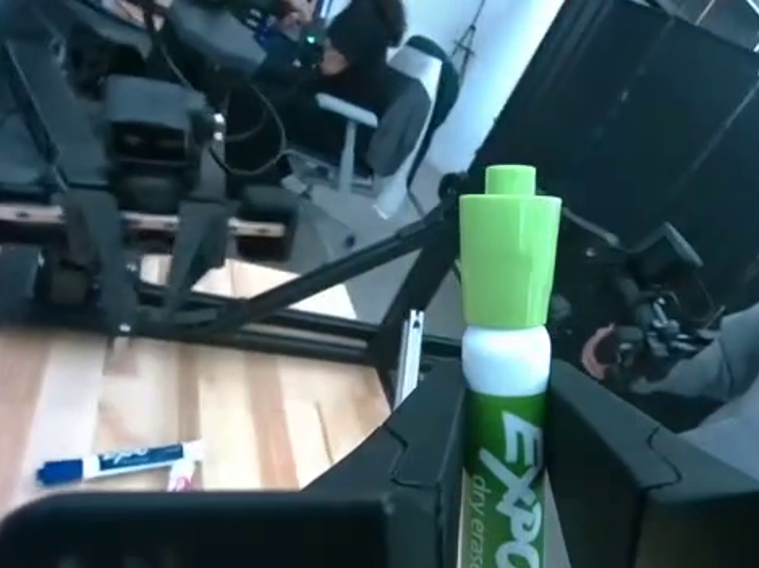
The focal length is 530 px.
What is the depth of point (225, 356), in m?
0.60
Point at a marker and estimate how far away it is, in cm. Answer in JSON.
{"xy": [60, 471], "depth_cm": 40.3}
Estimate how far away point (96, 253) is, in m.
0.34
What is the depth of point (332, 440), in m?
0.58
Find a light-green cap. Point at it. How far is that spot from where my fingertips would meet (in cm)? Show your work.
Where the fingertips would meet: pixel (506, 388), depth: about 11.0 cm
Light-green cap: pixel (507, 217), depth: about 8.6 cm
Ahead = object depth - fingertip depth = 8.6 - 11.0 = -2.4 cm
Right of the fingertips: about -0.2 cm
Down from the fingertips: about -3.2 cm
Straight-line distance = sqrt(ahead^2 + right^2 + down^2) = sqrt((-2.4)^2 + (-0.2)^2 + (-3.2)^2) = 4.0 cm
